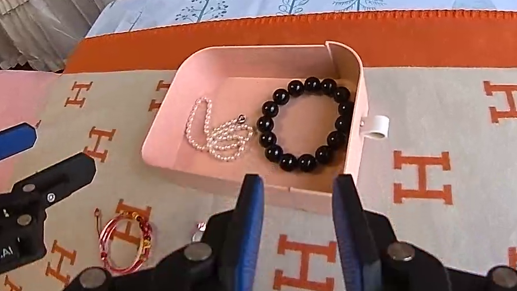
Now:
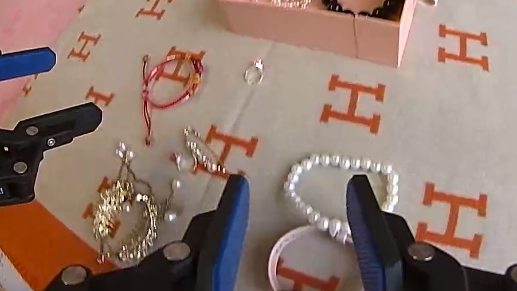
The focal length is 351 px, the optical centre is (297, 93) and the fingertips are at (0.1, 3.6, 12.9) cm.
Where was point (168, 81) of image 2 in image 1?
[122, 241]
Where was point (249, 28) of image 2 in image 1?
[189, 181]
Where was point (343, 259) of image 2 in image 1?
out of view
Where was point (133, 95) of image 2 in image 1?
[93, 255]
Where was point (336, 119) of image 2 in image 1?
[288, 286]
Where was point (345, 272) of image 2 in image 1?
out of view
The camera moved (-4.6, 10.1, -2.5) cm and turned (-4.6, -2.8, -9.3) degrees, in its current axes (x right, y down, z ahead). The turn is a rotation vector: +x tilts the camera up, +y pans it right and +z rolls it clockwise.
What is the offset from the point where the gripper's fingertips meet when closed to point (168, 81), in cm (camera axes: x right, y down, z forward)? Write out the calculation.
Match in image 1: (122, 241)
Lens distortion: too large to triangulate
Estimated depth ≈ 32.5 cm
Right of the camera ≈ -12.5 cm
Down from the camera ≈ -1.1 cm
Offset = (right, down, depth) − fingertips = (-12.5, -1.1, 32.5) − (0.1, 3.6, 12.9) = (-12.6, -4.7, 19.6) cm
If I closed now, would that point be between the fingertips? no
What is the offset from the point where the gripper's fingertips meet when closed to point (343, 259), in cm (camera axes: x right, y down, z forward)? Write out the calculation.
Match in image 1: out of view, so can't triangulate
Estimated depth ≈ 20.8 cm
Right of the camera ≈ 3.0 cm
Down from the camera ≈ 10.7 cm
Offset = (right, down, depth) − fingertips = (3.0, 10.7, 20.8) − (0.1, 3.6, 12.9) = (2.9, 7.1, 7.9) cm
If I closed now, would that point be between the fingertips? no
